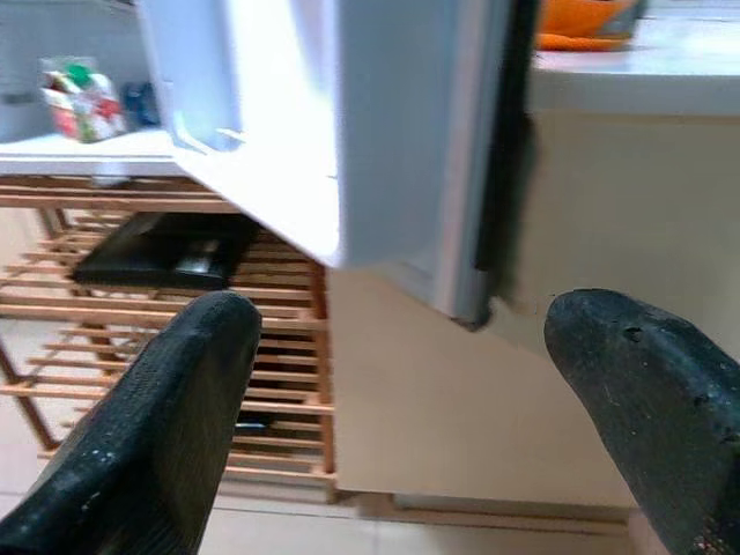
The camera sees the point at 433,213 at a depth of 27.8 centimetres.
The point at 657,465 is at a depth of 7.1 centimetres.
Between the point at 228,127 and the point at 402,178, the more distant from the lens is the point at 228,127.
The scene depth at the point at 117,273 is 79.5 centimetres.
Between the point at 161,348 and the point at 47,231, the one that comes first in depth is the point at 161,348.
